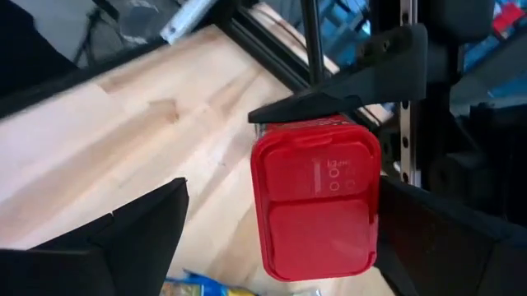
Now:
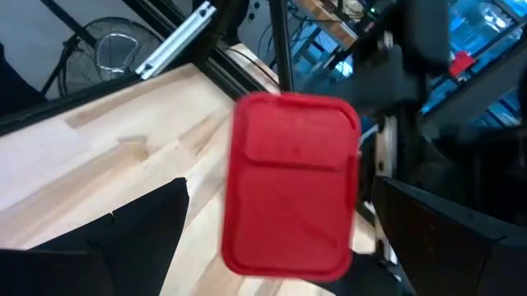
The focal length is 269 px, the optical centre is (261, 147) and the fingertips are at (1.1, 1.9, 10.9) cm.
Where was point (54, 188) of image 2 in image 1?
[97, 148]
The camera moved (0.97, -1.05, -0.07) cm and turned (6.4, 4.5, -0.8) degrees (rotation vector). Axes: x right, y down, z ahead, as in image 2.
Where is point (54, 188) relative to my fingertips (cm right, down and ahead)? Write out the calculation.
Match in image 1: (97, 148)
Lens distortion: small, but the parallax is too slight for a reliable depth
Depth by eye ≈ 24.9 cm
Right of the camera ≈ -19.4 cm
Down from the camera ≈ 3.9 cm
Offset = (right, down, depth) - fingertips = (-19.4, 3.9, 24.9) - (1.1, 1.9, 10.9) = (-20.5, 2.0, 14.0) cm
Would the fingertips close on that exact spot? no
